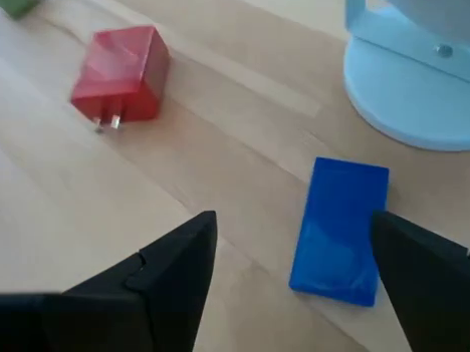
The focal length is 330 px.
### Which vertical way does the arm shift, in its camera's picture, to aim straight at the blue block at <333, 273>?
down

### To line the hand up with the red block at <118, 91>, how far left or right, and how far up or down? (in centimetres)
9.6 left, 3.2 up

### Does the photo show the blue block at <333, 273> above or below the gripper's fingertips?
below

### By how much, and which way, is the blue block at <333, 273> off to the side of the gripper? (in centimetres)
1.7 right

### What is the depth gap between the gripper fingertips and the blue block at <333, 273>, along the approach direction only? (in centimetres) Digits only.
1.6

